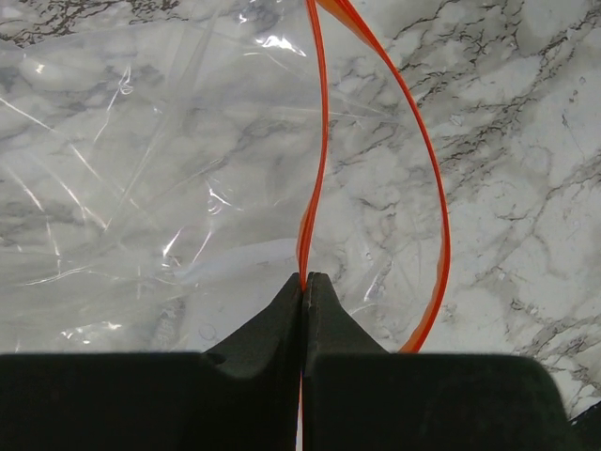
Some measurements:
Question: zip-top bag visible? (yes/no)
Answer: yes

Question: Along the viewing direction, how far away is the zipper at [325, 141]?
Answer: 25.9 centimeters

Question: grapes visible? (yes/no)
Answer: no

